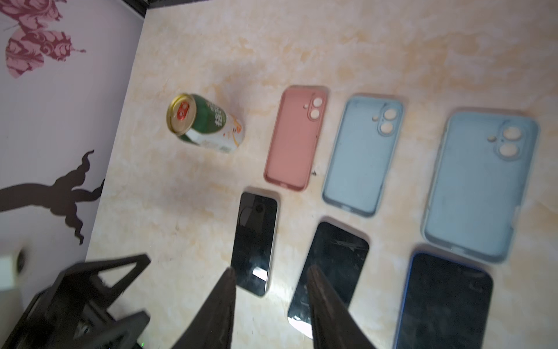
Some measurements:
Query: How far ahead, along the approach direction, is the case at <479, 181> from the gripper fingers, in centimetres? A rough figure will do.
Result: It's 13 cm.
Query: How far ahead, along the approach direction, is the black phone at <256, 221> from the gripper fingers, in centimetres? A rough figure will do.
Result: It's 19 cm.
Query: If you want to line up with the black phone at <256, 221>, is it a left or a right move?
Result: left
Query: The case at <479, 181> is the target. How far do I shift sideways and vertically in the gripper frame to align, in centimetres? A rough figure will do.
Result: To center the case at <479, 181> on the tool axis, the gripper moves 23 cm right and 2 cm down.
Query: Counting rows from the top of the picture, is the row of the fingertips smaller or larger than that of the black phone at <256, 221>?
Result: The row number is larger for the fingertips.
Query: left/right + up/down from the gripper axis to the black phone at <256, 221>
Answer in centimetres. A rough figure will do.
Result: Move the gripper 3 cm left and 13 cm down.
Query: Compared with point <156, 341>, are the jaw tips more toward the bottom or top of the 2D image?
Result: The jaw tips are closer to the top edge than point <156, 341>.
